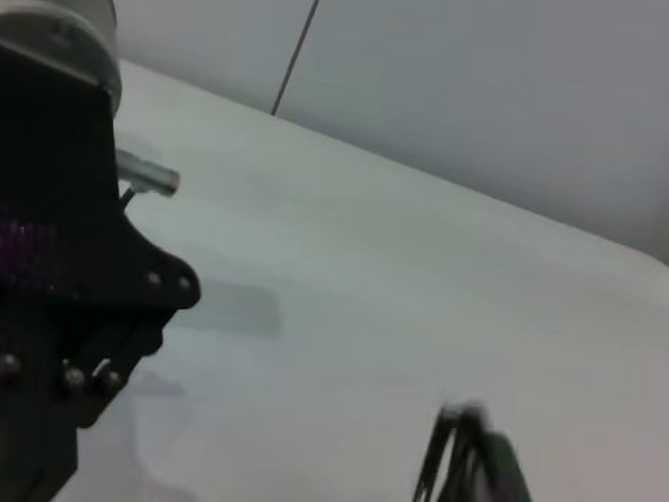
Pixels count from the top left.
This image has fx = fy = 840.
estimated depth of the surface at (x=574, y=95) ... 735 millimetres
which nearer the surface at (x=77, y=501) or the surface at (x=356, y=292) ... the surface at (x=77, y=501)
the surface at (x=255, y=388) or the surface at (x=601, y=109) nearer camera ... the surface at (x=255, y=388)
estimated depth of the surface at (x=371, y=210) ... 660 millimetres
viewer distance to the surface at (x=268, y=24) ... 692 millimetres
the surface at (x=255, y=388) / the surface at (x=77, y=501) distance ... 118 millimetres
